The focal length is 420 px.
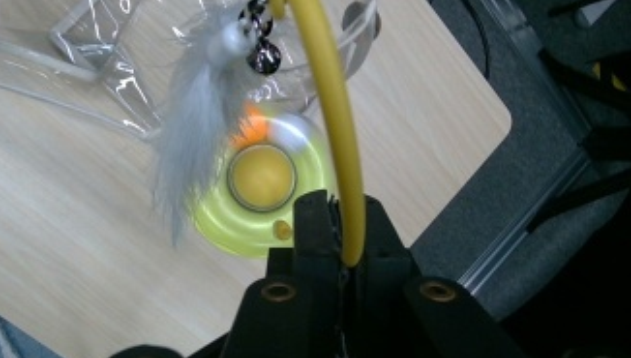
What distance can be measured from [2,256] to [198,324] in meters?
0.217

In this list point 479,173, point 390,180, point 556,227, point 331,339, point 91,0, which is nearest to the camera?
point 331,339

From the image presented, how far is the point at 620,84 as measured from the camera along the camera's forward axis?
1382 millimetres

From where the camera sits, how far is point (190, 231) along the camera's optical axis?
0.472m

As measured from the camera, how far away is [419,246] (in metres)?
1.287

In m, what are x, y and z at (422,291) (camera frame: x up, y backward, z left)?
(-0.020, -0.074, -0.019)

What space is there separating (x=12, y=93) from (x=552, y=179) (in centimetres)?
147.0

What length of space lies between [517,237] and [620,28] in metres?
0.771

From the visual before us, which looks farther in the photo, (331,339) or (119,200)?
(119,200)

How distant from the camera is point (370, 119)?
0.528m

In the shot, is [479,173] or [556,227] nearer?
[479,173]

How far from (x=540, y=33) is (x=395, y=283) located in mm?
1520

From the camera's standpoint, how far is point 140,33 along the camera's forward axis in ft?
1.431

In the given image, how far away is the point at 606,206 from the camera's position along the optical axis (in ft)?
4.853

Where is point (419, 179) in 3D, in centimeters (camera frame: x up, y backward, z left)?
(-0.1, -55.6, -13.4)

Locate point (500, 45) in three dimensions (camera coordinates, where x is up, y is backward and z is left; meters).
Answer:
(0.404, -1.315, -0.559)

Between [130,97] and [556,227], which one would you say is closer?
[130,97]

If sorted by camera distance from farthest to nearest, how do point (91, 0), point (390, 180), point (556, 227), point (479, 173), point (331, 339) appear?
1. point (556, 227)
2. point (479, 173)
3. point (390, 180)
4. point (91, 0)
5. point (331, 339)

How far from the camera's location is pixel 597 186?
128.3cm

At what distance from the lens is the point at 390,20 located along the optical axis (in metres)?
0.526

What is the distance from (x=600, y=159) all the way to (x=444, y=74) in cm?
114.9

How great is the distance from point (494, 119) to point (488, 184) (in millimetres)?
817

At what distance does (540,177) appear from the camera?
1392 mm
